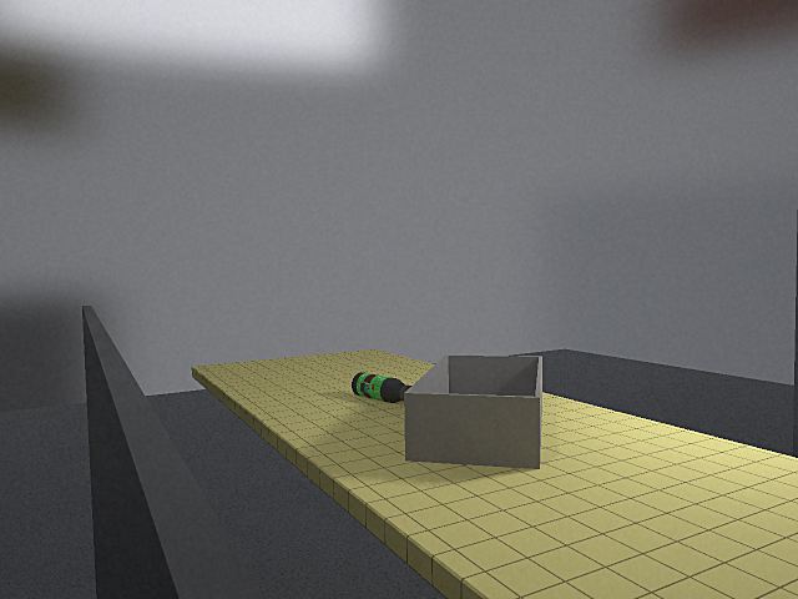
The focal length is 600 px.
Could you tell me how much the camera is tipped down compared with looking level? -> about 3 degrees
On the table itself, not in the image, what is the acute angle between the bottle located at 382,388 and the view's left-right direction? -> about 46 degrees
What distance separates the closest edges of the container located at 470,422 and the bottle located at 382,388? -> about 5cm
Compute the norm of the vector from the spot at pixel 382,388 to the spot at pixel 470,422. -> about 37cm
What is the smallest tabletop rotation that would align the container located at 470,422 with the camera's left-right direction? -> about 76 degrees
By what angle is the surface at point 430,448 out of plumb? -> about 0 degrees
